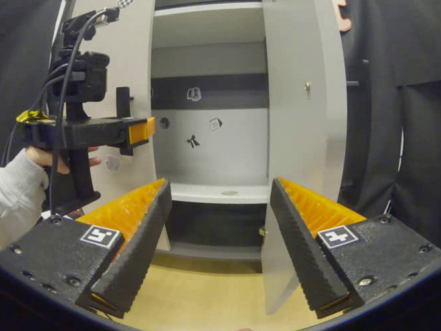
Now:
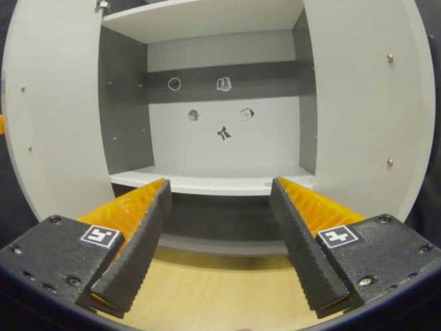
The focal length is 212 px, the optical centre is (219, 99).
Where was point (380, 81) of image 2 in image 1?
[305, 106]
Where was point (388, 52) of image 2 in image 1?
[307, 80]
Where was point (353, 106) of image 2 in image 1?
[290, 126]
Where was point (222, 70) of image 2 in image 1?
[192, 80]
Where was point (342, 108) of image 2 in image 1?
[283, 127]
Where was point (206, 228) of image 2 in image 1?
[174, 232]
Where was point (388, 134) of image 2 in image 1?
[308, 161]
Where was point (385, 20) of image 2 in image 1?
[309, 42]
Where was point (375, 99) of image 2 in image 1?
[301, 123]
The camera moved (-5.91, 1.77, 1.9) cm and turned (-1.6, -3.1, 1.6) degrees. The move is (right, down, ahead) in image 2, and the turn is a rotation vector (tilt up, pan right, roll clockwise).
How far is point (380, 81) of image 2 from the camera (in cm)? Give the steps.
Match in image 1: (305, 106)
Lens distortion: too large to triangulate
Estimated depth ≈ 14.6 cm
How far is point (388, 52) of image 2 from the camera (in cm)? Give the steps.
Match in image 1: (307, 80)
Lens distortion: too large to triangulate
Estimated depth ≈ 12.7 cm
